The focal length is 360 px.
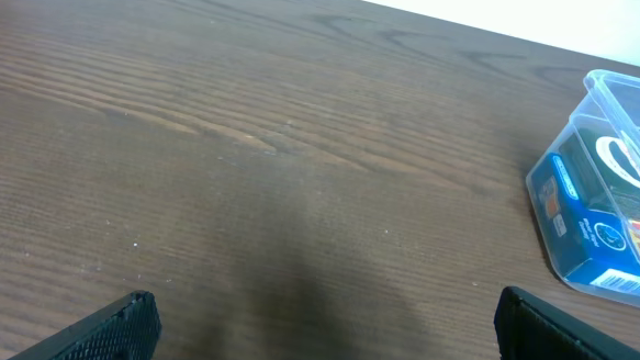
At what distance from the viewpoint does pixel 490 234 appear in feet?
0.851

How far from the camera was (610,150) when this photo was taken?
0.243 m

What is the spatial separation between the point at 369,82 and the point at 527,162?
16.8 centimetres

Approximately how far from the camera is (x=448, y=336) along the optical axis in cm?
20.3

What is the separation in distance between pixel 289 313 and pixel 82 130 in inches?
7.94

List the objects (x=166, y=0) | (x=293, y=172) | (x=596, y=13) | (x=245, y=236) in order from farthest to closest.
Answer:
(x=596, y=13), (x=166, y=0), (x=293, y=172), (x=245, y=236)

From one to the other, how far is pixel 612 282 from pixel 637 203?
5.3 centimetres

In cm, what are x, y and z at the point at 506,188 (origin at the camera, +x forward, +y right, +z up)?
(29.7, 15.6, -0.7)

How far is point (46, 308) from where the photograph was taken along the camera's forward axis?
176 mm

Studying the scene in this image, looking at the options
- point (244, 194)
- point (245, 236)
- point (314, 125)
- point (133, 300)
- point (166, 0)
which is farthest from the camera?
point (166, 0)

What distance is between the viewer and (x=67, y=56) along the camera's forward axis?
312mm

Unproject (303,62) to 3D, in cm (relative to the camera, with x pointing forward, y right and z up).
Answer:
(37.2, -1.7, 12.3)

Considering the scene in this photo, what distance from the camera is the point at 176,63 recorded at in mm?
333

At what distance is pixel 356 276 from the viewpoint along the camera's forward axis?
8.61 inches

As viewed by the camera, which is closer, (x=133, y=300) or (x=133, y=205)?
(x=133, y=300)

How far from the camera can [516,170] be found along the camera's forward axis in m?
0.313

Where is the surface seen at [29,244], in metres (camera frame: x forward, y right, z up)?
(0.196, -0.162, -0.036)

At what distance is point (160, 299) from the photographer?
0.189 metres

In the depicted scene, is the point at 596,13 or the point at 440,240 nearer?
the point at 440,240

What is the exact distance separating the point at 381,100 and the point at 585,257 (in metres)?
0.210

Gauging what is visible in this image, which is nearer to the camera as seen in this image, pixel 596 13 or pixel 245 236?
pixel 245 236

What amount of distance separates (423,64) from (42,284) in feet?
1.306

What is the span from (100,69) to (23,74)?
5.5cm
